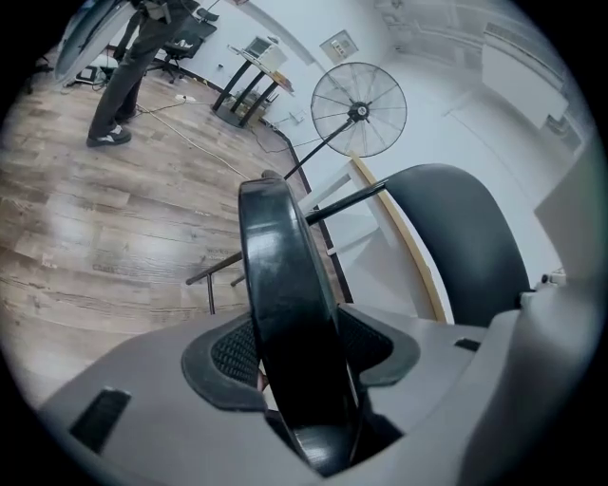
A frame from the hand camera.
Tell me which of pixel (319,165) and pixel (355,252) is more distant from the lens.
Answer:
Pixel (319,165).
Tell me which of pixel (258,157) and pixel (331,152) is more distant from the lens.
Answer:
Pixel (331,152).
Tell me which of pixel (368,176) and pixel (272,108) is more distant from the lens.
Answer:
Pixel (272,108).
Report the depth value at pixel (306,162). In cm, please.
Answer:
Roughly 228 centimetres.
